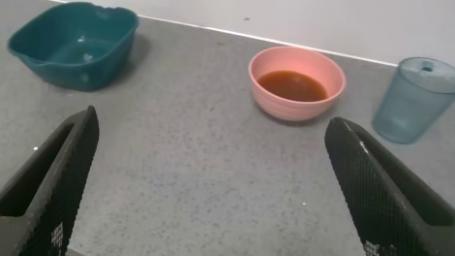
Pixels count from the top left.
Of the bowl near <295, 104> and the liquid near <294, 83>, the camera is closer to the bowl.
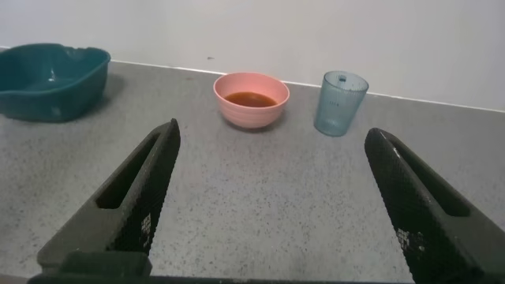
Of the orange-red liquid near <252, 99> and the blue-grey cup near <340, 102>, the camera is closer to the blue-grey cup.
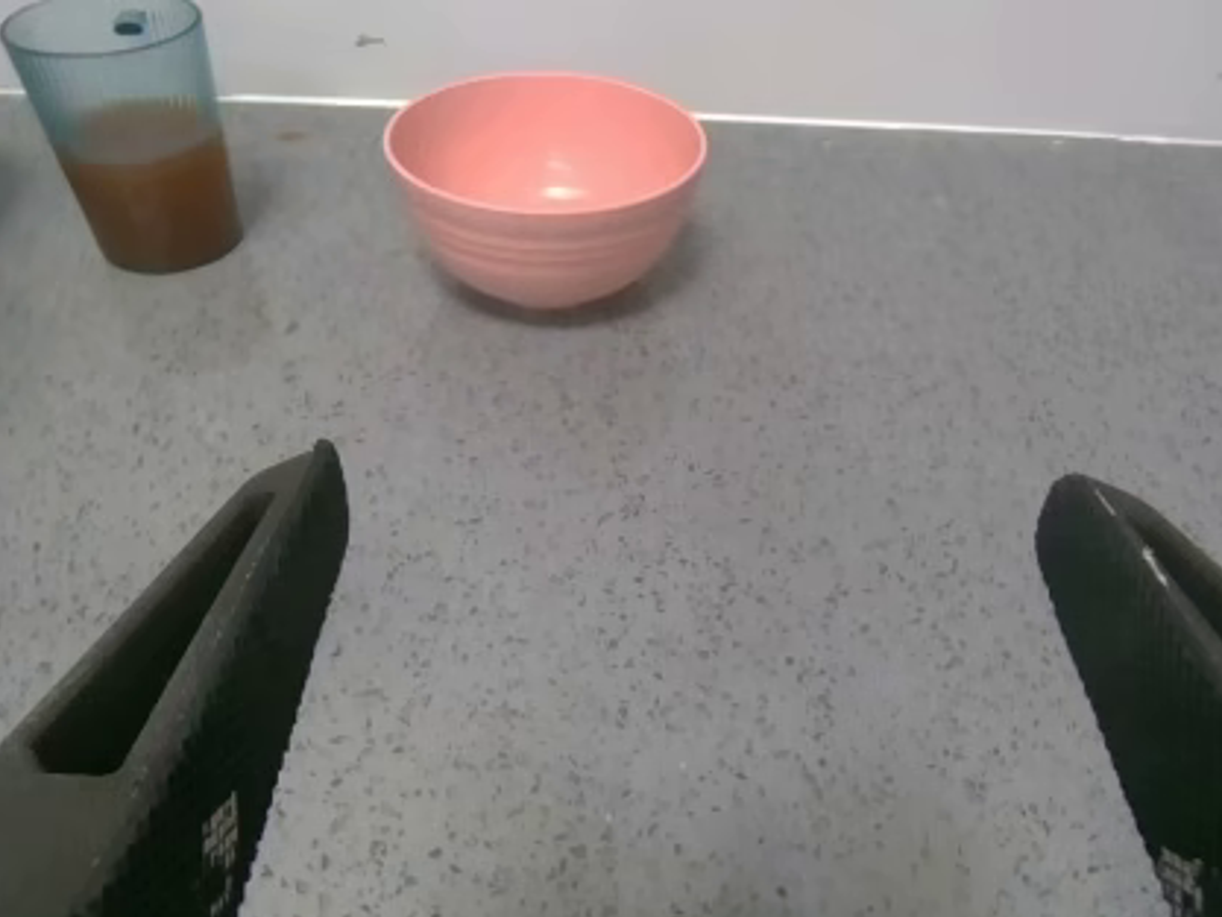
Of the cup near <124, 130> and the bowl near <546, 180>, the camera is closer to the cup.
